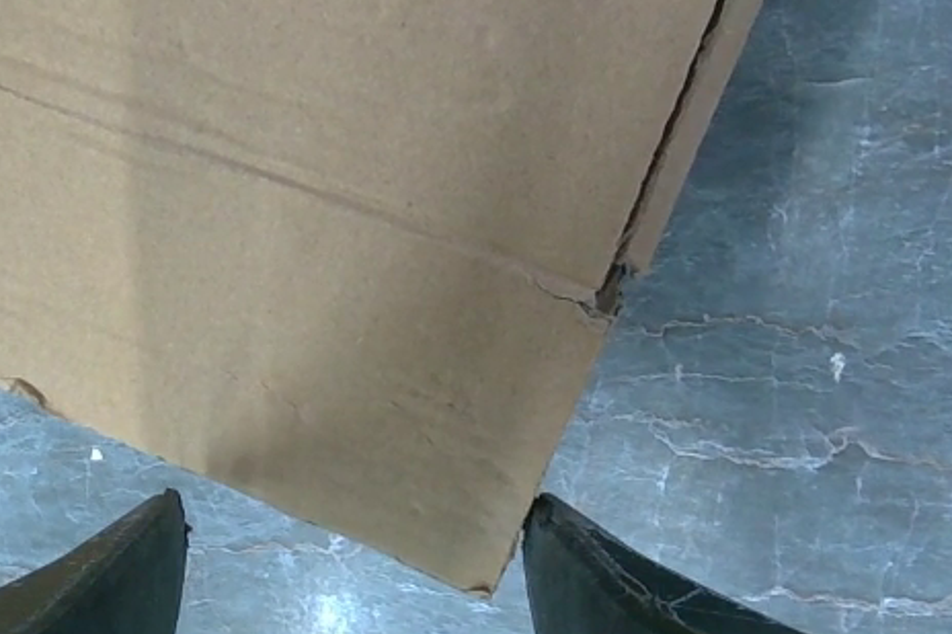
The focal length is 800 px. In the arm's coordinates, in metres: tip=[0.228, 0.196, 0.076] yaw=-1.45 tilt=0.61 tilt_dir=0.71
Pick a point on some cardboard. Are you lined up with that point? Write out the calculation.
Cardboard: at (294, 206)
Spot straight below the gripper: (350, 515)
Gap right in the image ≈ -0.006 m
Gap up in the image ≈ 0.056 m
Image right, in the arm's axes = (cos(yaw), sin(yaw)) = (cos(-1.45), sin(-1.45)) = (0.121, -0.993)
Image up, in the arm's axes = (-sin(yaw), cos(yaw)) = (0.993, 0.121)
Move = gap right × image right + gap up × image up = -0.006 × (0.121, -0.993) + 0.056 × (0.993, 0.121) = (0.055, 0.013) m
Goal = tip + move = (0.228, 0.196) + (0.055, 0.013) = (0.283, 0.209) m
Length of the move = √(0.055² + 0.013²) = 0.057 m
Lined up (within 0.02 m)? 0.057 ≥ 0.02, so no
